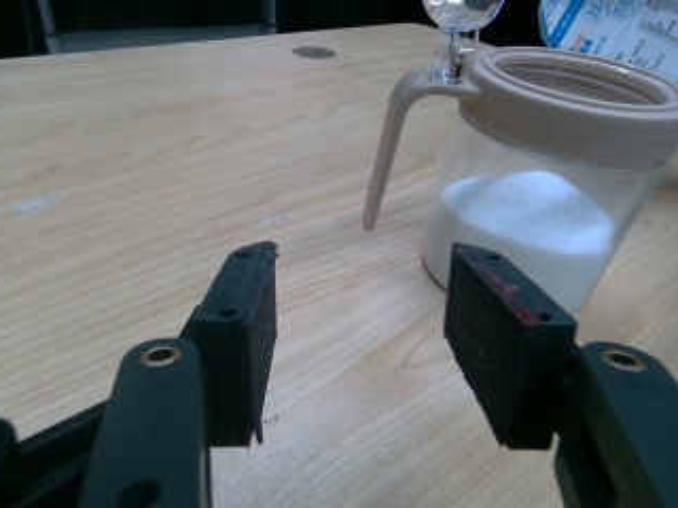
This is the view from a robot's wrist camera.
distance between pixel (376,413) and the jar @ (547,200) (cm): 9.8
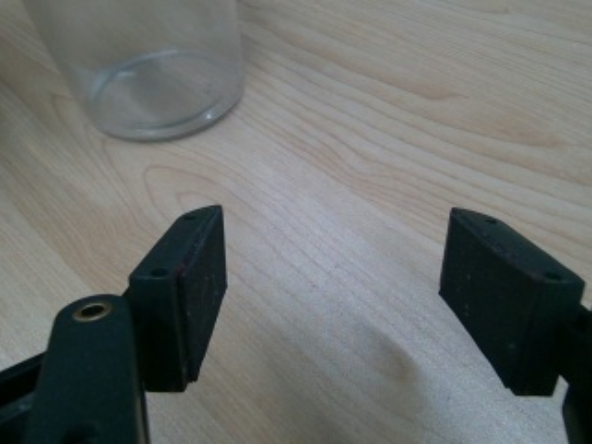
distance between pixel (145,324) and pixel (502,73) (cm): 21.0
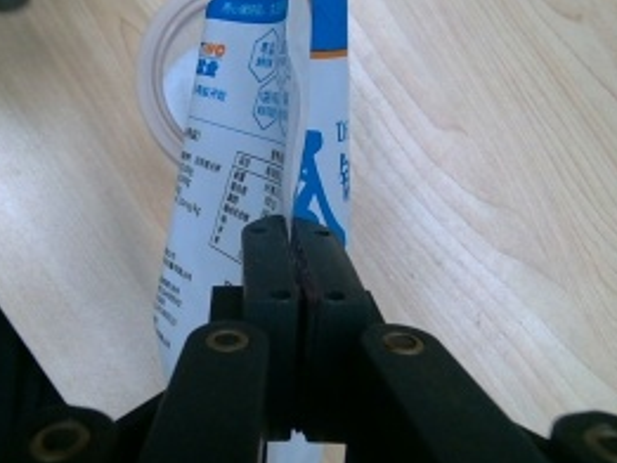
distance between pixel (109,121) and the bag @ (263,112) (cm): 15.8
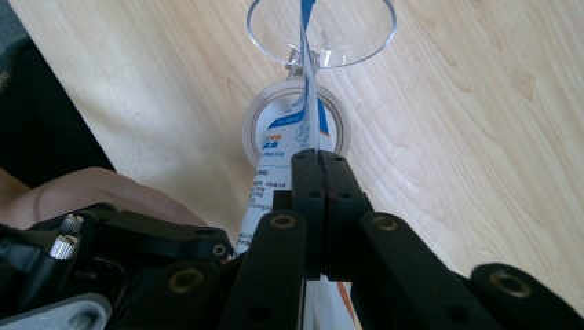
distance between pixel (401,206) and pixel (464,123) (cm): 11.7
